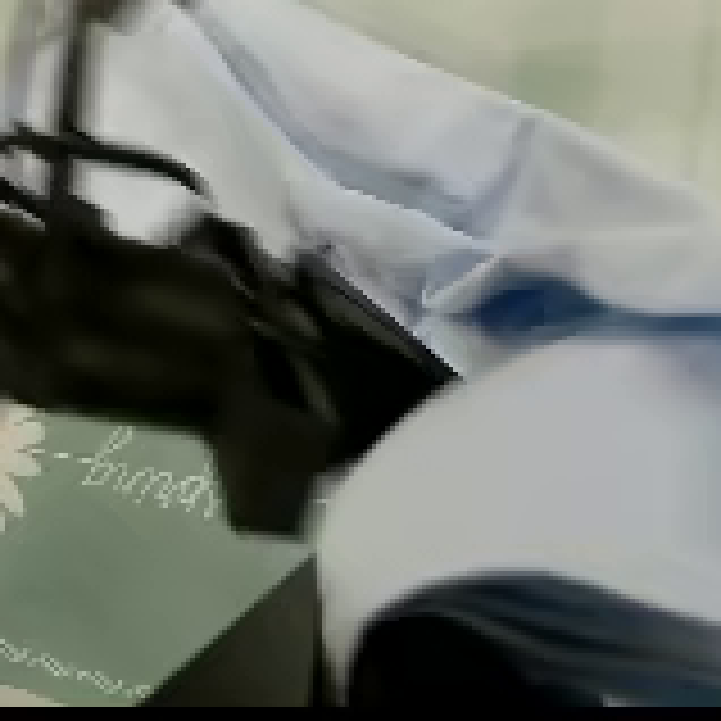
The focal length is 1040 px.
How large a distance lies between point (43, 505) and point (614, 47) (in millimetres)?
382

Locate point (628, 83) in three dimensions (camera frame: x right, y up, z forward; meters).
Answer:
(0.112, 0.116, 0.440)

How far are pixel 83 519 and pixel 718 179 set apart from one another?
364mm

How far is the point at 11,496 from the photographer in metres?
0.593

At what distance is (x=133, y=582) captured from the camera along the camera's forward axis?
0.541 metres

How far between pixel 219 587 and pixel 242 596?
0.014 meters

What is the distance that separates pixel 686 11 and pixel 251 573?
1.041 ft

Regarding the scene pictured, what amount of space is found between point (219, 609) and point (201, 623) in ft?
0.044

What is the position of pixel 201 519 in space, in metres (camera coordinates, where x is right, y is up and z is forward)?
(-0.081, -0.081, 0.524)

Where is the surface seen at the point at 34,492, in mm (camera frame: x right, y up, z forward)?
(-186, -75, 585)

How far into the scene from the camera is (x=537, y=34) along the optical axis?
18.19 inches

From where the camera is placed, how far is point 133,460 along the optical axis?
55.1 cm

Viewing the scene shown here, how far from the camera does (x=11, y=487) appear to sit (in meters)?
0.594

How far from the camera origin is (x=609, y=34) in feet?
1.466

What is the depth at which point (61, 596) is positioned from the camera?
22.27 inches

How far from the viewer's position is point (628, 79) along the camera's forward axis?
0.441m

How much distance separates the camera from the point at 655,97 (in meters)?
0.434

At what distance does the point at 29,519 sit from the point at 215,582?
137 millimetres
